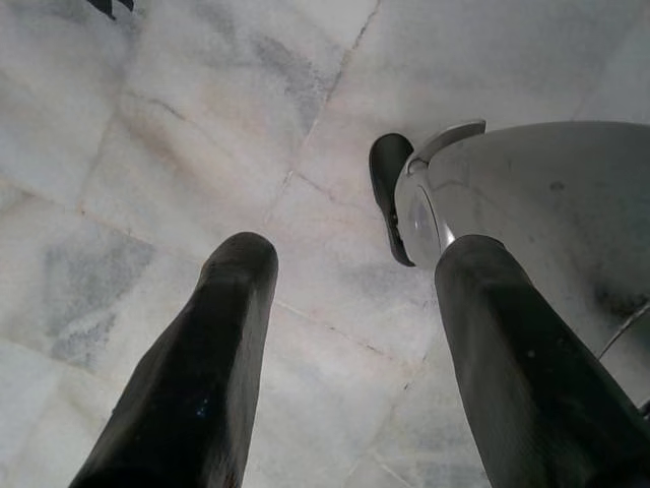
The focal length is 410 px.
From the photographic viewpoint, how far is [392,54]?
54.6cm

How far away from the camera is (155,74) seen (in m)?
0.559

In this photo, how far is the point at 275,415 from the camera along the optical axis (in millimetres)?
646

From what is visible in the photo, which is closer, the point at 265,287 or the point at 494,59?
the point at 265,287

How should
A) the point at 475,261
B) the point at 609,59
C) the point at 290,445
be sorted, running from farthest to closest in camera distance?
the point at 290,445
the point at 609,59
the point at 475,261

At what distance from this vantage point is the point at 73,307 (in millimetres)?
626

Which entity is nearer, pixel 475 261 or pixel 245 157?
pixel 475 261

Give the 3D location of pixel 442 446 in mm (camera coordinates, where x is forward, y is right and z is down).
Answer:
(643, 183, 318)

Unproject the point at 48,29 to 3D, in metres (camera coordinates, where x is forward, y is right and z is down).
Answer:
(0.553, -0.380, -0.294)

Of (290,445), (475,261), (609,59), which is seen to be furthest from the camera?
(290,445)

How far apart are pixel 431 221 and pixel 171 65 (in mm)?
473

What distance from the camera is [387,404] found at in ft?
2.088

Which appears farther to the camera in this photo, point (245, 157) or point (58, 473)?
point (58, 473)

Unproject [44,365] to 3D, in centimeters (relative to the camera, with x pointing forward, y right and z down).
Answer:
(64.3, -44.8, 19.0)

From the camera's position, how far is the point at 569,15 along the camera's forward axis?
1.756ft

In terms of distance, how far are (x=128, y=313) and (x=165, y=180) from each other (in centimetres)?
21.4

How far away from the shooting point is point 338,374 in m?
0.631

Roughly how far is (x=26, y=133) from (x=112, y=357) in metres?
0.353

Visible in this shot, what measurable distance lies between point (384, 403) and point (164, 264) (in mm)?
398

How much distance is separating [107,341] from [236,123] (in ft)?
1.282

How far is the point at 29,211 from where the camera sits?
602mm

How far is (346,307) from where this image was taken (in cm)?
61.2

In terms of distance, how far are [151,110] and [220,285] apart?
1.887 ft
